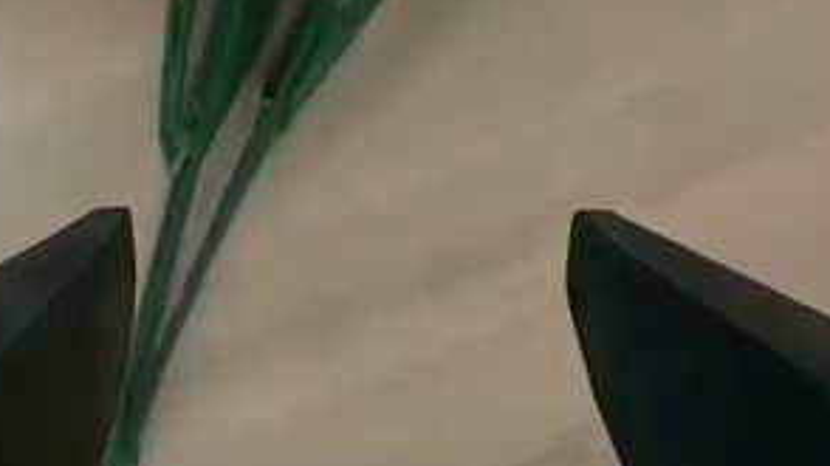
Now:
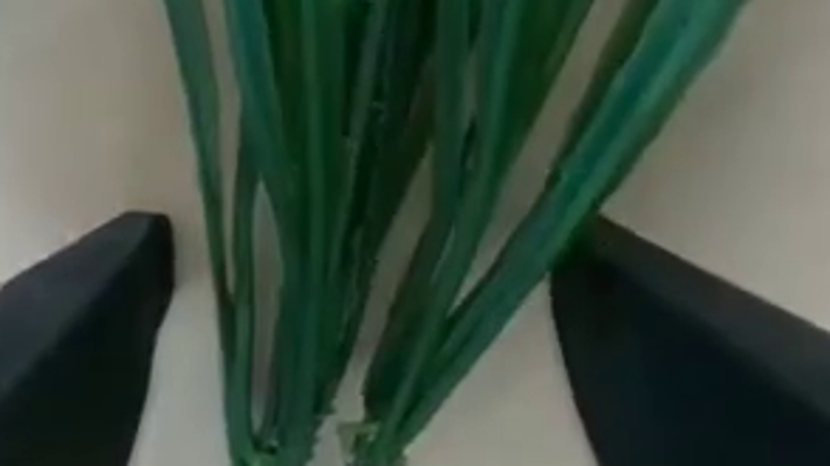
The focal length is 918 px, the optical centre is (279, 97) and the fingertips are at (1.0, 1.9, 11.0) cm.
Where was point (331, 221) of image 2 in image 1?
out of view
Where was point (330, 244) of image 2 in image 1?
out of view
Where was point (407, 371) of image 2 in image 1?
[297, 53]
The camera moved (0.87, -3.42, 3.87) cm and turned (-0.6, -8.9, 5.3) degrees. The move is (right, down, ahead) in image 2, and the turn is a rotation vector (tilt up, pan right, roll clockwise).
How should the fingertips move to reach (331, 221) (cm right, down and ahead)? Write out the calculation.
In image 1: out of view, so can't triangulate
Depth by eye ≈ 9.2 cm
Right of the camera = (x − centre x) × depth ÷ focal length = (331 − 279) × 9.2 ÷ 918 = 0.5 cm
Down from the camera = (y − centre y) × depth ÷ focal length = (221 − 97) × 9.2 ÷ 918 = 1.2 cm
From the fingertips = (right, down, depth) − fingertips = (0.5, 1.2, 9.2) − (1.0, 1.9, 11.0) = (-0.5, -0.7, -1.8) cm
Between the fingers? maybe
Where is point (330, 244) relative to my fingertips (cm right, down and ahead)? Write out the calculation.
In image 1: out of view, so can't triangulate
Depth by eye ≈ 9.3 cm
Right of the camera = (x − centre x) × depth ÷ focal length = (330 − 279) × 9.3 ÷ 918 = 0.5 cm
Down from the camera = (y − centre y) × depth ÷ focal length = (244 − 97) × 9.3 ÷ 918 = 1.5 cm
From the fingertips = (right, down, depth) − fingertips = (0.5, 1.5, 9.3) − (1.0, 1.9, 11.0) = (-0.5, -0.4, -1.7) cm
Between the fingers? yes
